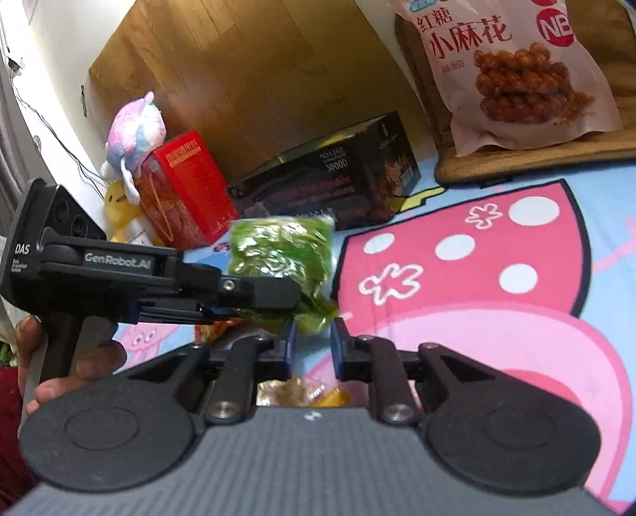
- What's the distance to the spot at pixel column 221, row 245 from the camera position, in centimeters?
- 46.1 cm
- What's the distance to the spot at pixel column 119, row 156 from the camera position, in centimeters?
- 45.1 cm
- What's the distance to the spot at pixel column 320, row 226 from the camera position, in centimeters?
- 19.8 cm
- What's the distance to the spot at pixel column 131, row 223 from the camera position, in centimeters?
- 58.7 cm
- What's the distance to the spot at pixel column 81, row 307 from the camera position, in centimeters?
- 13.0 cm
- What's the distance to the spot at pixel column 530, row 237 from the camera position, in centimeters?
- 15.0 cm
